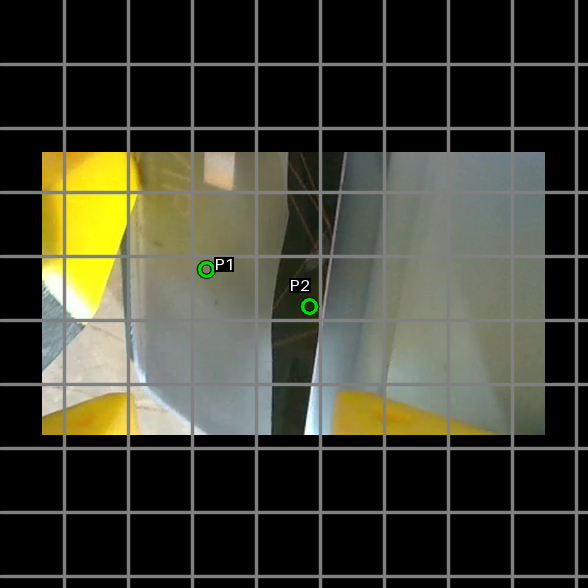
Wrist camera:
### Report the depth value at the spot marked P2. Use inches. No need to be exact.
4 inches

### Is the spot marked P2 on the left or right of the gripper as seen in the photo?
right

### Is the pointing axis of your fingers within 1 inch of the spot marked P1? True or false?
true

